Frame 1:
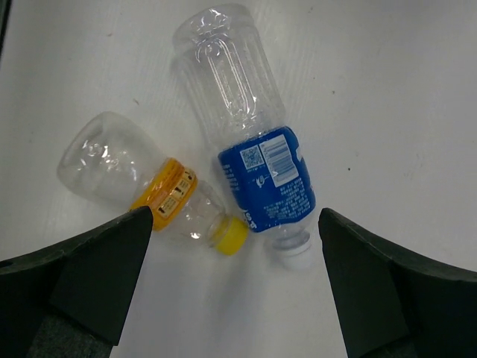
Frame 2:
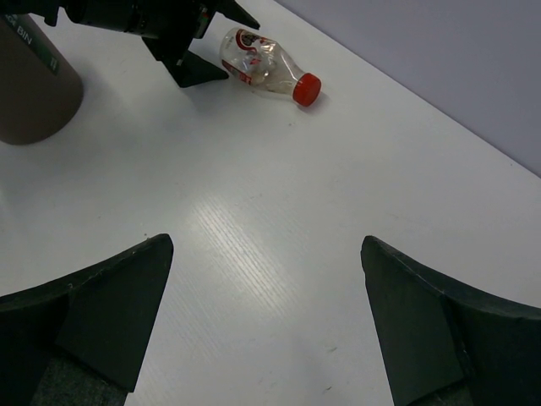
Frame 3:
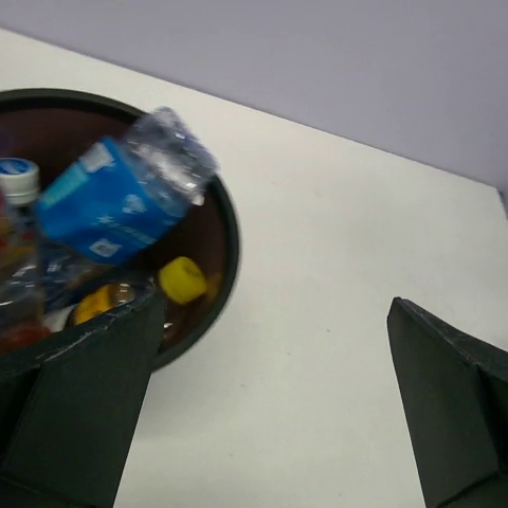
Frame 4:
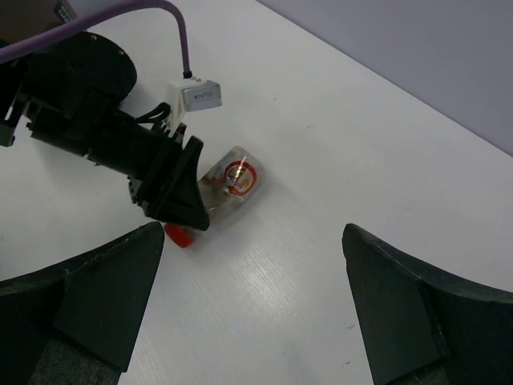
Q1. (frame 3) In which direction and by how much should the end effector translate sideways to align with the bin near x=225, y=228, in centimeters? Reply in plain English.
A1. Close to 4.3 centimetres left.

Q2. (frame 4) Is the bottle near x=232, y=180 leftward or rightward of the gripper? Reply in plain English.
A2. Left for the bottle near x=232, y=180.

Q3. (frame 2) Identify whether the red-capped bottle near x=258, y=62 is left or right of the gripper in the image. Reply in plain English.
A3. Left!

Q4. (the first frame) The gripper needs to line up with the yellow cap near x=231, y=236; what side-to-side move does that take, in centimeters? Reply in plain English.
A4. Estimate: 0.6 centimetres left.

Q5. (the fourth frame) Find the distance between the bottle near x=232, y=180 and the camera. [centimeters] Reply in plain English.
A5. About 40.3 centimetres.

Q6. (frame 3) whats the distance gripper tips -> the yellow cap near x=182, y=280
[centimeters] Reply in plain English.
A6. approx 16.4 centimetres

